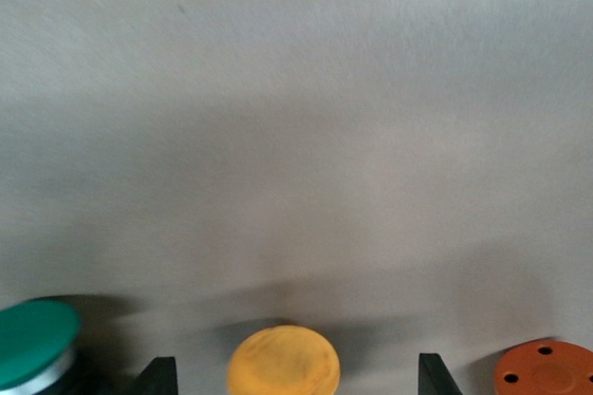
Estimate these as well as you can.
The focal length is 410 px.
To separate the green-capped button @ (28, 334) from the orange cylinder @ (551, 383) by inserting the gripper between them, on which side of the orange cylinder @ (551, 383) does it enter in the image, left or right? Left
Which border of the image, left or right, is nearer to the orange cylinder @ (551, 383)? Right
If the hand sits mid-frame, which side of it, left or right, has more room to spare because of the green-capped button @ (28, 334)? Right
